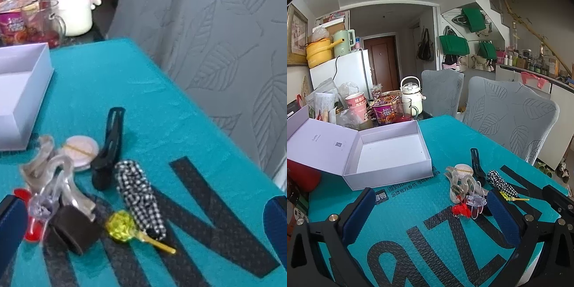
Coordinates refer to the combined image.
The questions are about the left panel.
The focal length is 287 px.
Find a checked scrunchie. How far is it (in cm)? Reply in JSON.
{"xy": [141, 195], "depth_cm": 27.3}
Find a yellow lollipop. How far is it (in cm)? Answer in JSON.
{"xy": [122, 226], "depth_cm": 24.3}
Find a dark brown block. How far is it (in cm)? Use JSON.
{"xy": [76, 230], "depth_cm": 22.1}
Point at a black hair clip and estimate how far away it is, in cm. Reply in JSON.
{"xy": [110, 144], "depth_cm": 33.6}
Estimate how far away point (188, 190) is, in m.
0.300
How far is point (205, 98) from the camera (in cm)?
56.5
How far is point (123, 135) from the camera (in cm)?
37.6
